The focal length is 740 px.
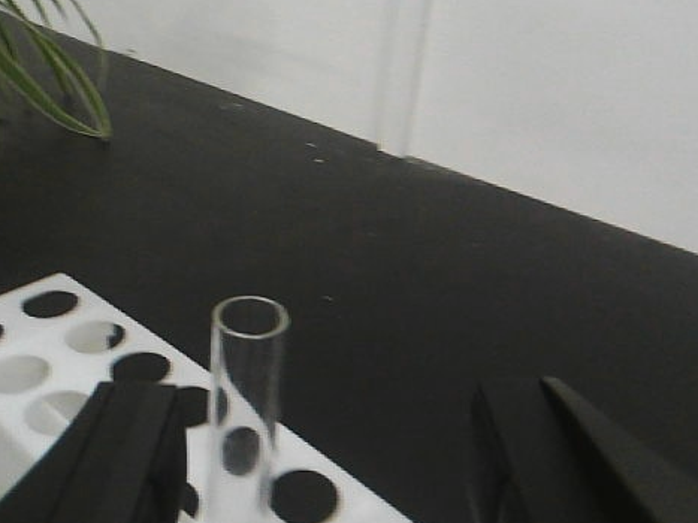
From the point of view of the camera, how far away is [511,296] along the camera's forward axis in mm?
533

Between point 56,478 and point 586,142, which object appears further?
point 586,142

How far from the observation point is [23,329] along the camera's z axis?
0.297m

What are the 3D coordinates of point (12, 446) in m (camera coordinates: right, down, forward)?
(-0.113, 0.062, 0.250)

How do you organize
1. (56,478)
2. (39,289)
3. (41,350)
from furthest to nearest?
(39,289), (41,350), (56,478)

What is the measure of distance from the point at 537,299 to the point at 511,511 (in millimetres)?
457

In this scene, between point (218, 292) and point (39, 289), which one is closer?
point (39, 289)

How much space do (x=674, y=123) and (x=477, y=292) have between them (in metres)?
0.223

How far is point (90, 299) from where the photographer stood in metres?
0.321

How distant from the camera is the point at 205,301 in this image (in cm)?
48.9

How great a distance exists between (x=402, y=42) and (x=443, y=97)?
66 mm

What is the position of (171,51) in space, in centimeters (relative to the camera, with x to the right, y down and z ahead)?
(-21.7, -25.7, 89.0)

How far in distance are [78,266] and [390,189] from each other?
11.30 inches

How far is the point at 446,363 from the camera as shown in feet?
1.500

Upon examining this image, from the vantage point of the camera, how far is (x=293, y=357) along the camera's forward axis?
0.447 m

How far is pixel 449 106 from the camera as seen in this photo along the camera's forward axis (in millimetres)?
705

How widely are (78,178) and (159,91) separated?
0.795 feet

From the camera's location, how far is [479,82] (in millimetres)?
678

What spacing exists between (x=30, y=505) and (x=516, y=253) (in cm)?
53.4

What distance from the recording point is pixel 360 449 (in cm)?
38.7

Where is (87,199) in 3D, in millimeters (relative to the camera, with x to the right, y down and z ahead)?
(-212, -50, 594)

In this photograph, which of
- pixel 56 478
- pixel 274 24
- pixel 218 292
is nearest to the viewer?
pixel 56 478

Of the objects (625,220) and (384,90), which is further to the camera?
(384,90)
